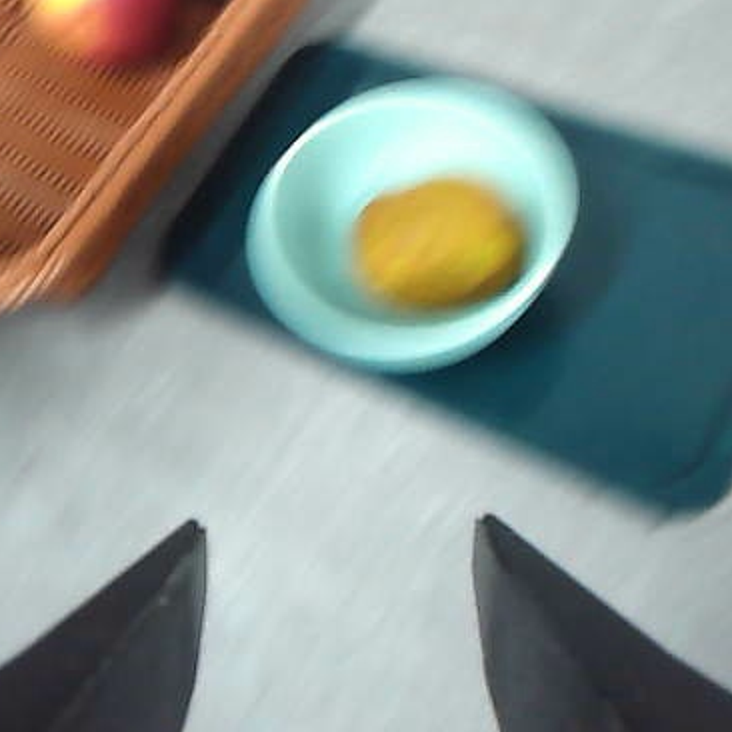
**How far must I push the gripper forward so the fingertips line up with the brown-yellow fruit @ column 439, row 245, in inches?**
9.1 in

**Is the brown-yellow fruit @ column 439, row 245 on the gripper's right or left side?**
Right

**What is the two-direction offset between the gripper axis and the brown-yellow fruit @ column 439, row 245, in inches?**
1.6 in to the right, 0.9 in down

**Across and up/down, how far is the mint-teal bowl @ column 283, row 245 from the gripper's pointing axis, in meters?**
0.022 m to the left, 0.027 m down

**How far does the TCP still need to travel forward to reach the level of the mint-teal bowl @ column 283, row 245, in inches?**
9.8 in

